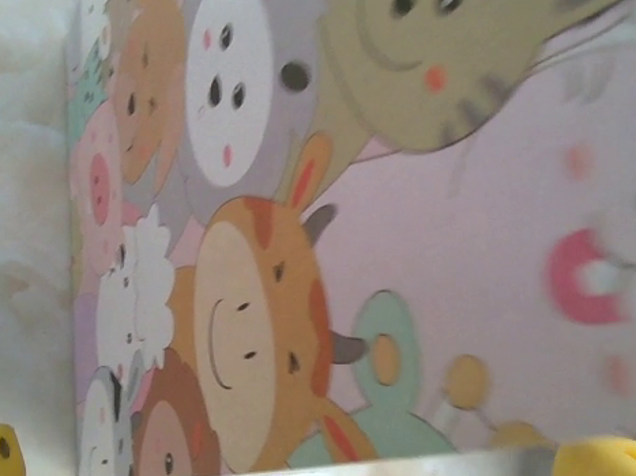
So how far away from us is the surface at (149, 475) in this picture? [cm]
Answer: I'd estimate 14.2 centimeters.
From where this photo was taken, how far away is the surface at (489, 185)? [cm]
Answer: Maybe 6.8 centimeters.
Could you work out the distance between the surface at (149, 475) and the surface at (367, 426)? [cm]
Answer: About 9.0 centimeters, straight-line.
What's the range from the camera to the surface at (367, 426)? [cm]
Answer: Around 8.0 centimeters.
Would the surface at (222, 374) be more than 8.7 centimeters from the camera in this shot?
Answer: yep
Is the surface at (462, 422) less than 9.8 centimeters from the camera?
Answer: yep
